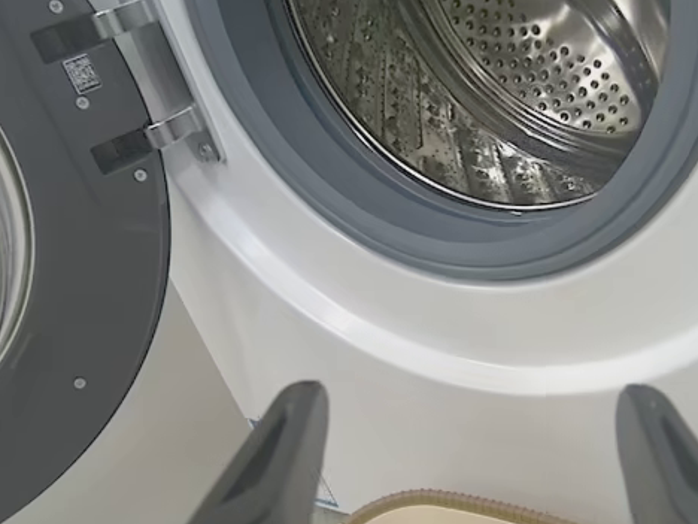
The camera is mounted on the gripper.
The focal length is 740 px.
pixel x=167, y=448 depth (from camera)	971 mm.
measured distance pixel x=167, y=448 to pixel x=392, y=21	593 mm.
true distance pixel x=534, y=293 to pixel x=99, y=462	735 mm.
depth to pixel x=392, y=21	778 mm.
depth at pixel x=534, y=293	456 mm.
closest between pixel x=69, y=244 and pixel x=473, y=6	Pixel x=69, y=244.
